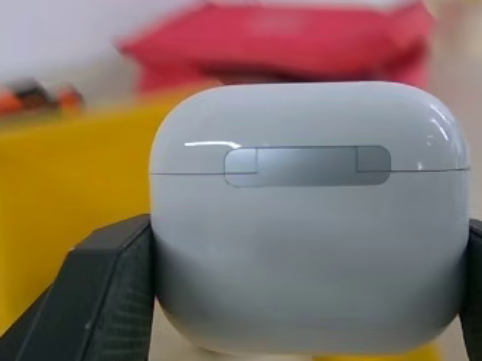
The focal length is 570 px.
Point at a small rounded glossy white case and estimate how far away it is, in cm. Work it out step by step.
Position in the image: (309, 218)
Endpoints: (150, 218), (468, 218)
Span in pixels = 468 - 150 = 318 px
True span ~ 5.1 cm
Depth = focal length * true span / span in pixels = 570 * 5.1 / 318 = 9.1 cm
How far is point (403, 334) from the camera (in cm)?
8.9
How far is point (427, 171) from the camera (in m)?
0.087
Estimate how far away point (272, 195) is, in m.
0.089
